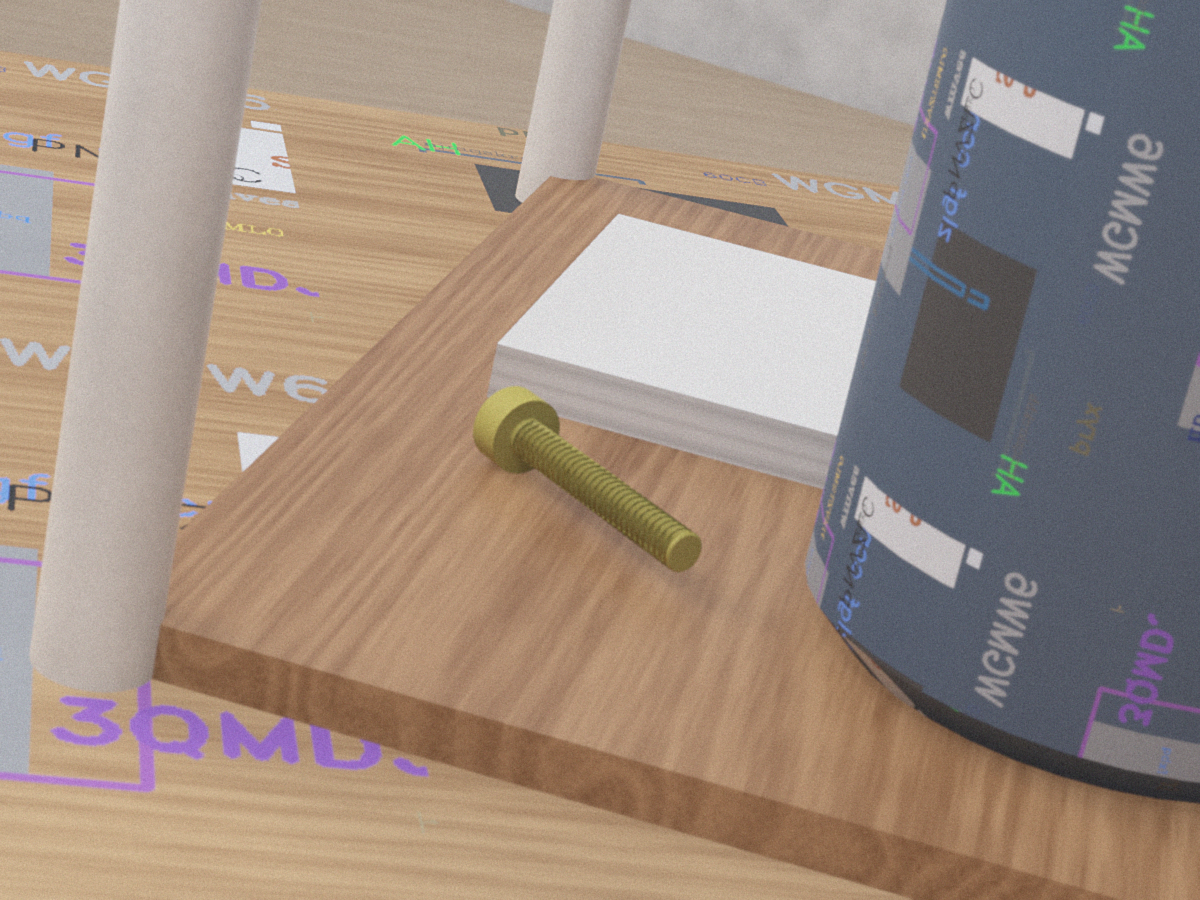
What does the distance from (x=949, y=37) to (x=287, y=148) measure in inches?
9.46

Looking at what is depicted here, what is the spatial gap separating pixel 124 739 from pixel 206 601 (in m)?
0.026

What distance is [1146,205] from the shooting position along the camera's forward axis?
0.299 m

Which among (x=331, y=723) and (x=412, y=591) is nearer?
(x=331, y=723)

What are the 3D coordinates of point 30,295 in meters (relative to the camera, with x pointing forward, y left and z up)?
(0.432, 0.092, 0.025)

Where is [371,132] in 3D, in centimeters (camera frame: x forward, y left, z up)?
(56.3, 4.8, 6.7)

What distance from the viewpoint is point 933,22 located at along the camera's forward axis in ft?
11.650

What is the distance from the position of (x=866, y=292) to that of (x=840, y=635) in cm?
13.7

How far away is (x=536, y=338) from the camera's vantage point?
0.412m

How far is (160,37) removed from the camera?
0.286 meters

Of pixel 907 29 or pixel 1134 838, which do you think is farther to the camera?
pixel 907 29

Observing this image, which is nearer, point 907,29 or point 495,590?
point 495,590

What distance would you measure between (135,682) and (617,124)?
2.994 m

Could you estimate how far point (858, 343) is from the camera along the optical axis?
44.3cm

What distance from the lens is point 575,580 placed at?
353mm

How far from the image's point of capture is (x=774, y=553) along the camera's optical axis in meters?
0.375

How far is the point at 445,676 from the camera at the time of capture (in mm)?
319
